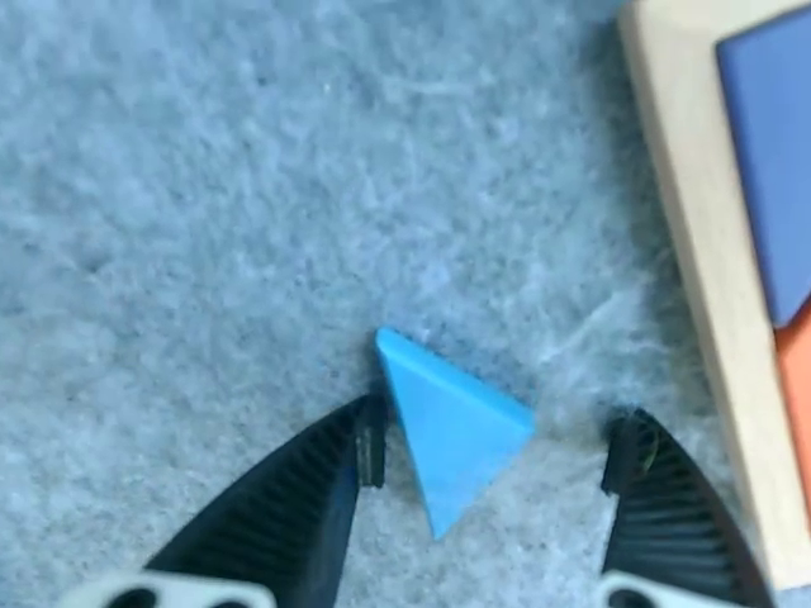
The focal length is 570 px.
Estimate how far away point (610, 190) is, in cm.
9.7
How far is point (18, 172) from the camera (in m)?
0.096
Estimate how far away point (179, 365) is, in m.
0.112
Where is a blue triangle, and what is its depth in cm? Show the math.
Location: (451, 424)
Edge pixels: (404, 434), (516, 401)
Size in pixels = sqrt((516 - 404)**2 + (434 - 401)**2) = 117 px
Physical size ~ 2.2 cm
Distance = focal length * physical size / size in pixels = 570 * 2.2 / 117 = 10.7 cm
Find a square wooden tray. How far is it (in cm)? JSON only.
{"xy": [679, 241], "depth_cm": 9.5}
